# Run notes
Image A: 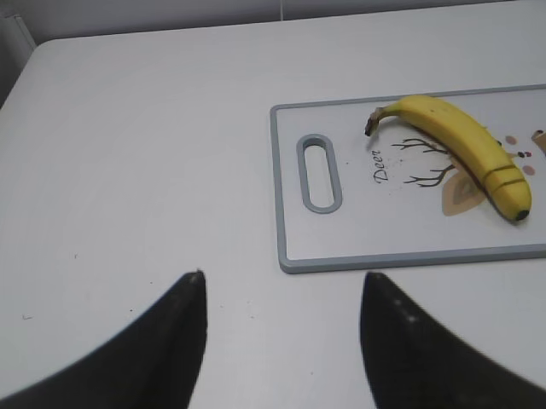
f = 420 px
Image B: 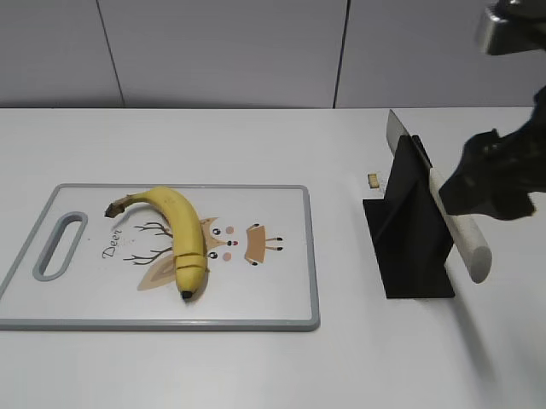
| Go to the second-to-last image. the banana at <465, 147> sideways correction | 184 mm right |
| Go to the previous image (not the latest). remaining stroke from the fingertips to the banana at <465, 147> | 304 mm |
